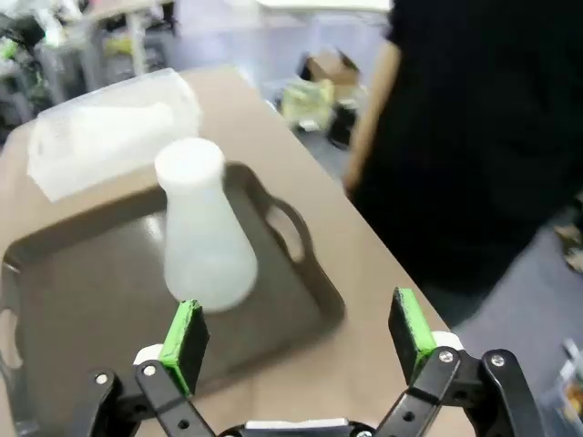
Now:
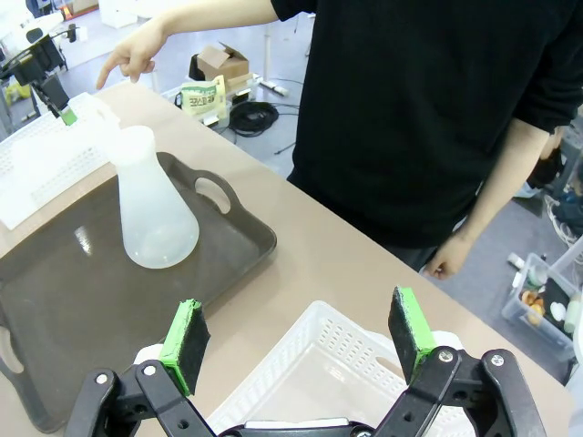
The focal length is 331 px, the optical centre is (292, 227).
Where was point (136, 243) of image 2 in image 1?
[178, 273]
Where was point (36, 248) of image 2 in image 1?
[72, 234]
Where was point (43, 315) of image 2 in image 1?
[58, 314]
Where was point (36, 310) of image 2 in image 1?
[53, 306]
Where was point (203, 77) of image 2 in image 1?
[310, 77]
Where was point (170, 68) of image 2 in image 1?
[280, 58]
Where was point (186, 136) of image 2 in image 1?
[274, 147]
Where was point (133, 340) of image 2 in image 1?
hidden
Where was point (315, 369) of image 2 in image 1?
out of view
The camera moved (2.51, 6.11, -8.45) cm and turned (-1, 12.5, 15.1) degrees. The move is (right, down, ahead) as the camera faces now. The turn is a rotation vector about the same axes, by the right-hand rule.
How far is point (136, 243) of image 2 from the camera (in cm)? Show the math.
Same point in image 1: (178, 273)
Lens distortion: too large to triangulate
Depth ≈ 36.7 cm
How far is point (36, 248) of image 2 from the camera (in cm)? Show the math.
Same point in image 1: (72, 234)
Lens distortion: too large to triangulate
Depth ≈ 39.7 cm
